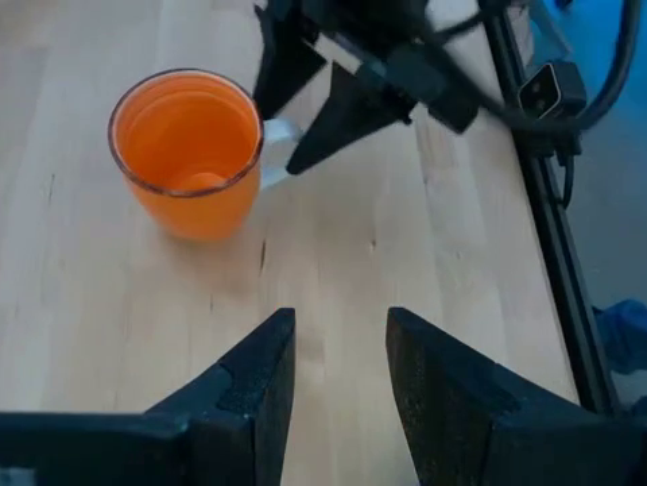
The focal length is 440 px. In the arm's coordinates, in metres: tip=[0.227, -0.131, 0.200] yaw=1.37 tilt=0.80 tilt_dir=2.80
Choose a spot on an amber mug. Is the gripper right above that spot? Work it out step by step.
Amber mug: at (192, 134)
Going straight down, the gripper lands at: (272, 406)
Offset right in the picture: about -0.065 m
Offset up in the picture: about 0.174 m
Picture right, in the arm's axes = (cos(yaw), sin(yaw)) = (cos(1.37), sin(1.37)) = (0.199, 0.980)
Picture up, in the arm's axes = (-sin(yaw), cos(yaw)) = (-0.980, 0.199)
Move = offset right * picture right + offset up * picture up = -0.065 * (0.199, 0.980) + 0.174 * (-0.980, 0.199) = (-0.183, -0.029) m
Goal = tip + move = (0.227, -0.131) + (-0.183, -0.029) = (0.044, -0.160) m
Distance to move = sqrt((-0.183)^2 + (-0.029)^2) = 0.185 m
Lined up (within 0.02 m)? 0.185 >= 0.02, so no
